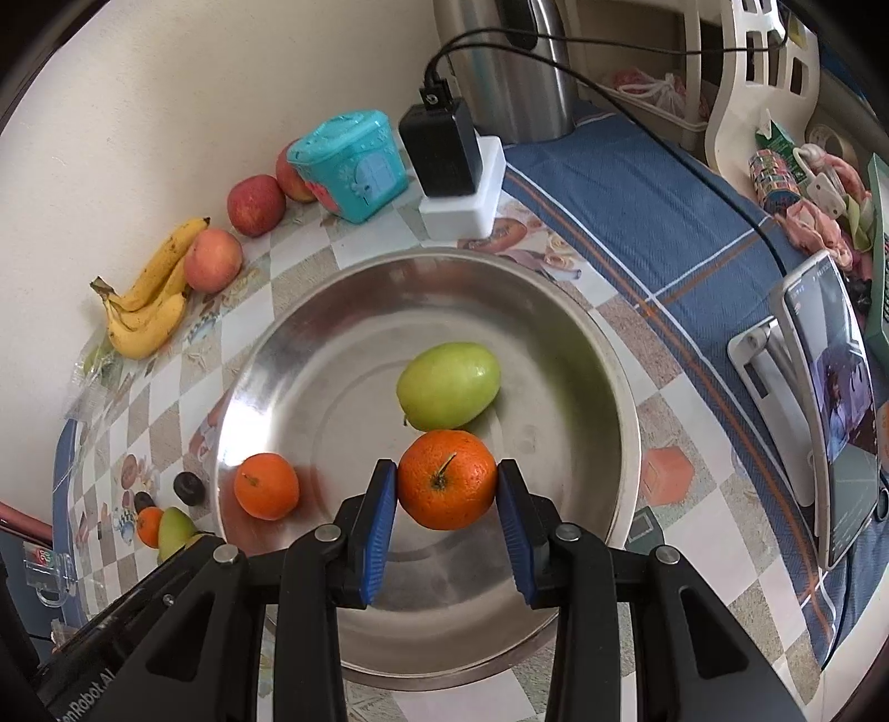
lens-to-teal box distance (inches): 8.9
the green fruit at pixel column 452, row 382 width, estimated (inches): 1.9
